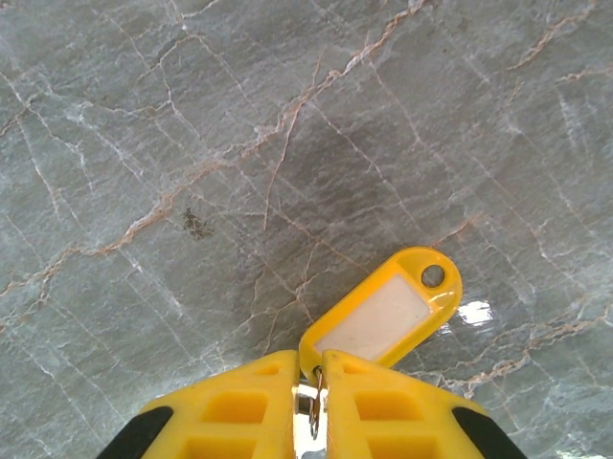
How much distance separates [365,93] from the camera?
8.9 centimetres

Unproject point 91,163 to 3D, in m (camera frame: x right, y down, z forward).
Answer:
(-0.057, -0.016, 0.096)

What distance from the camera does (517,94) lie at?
0.287 ft

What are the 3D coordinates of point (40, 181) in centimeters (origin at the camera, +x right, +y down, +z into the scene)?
(-7.1, -1.2, 9.8)

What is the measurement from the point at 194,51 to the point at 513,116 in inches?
3.07

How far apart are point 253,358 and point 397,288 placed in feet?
0.143

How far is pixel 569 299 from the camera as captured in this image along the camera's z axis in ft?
0.311

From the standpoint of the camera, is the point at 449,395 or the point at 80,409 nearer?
the point at 449,395

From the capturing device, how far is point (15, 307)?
0.343 ft

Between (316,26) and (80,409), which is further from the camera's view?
(80,409)

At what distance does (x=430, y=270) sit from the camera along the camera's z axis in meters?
0.094

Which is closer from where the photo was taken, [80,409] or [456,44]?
[456,44]

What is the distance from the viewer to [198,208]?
0.097 meters

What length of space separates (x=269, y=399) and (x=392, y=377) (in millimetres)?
25

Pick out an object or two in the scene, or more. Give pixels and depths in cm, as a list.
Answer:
- yellow plastic key tag [383, 311]: 9.5 cm

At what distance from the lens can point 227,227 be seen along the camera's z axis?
9.7cm

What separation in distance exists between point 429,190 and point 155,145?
0.070m

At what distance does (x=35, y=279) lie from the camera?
103mm
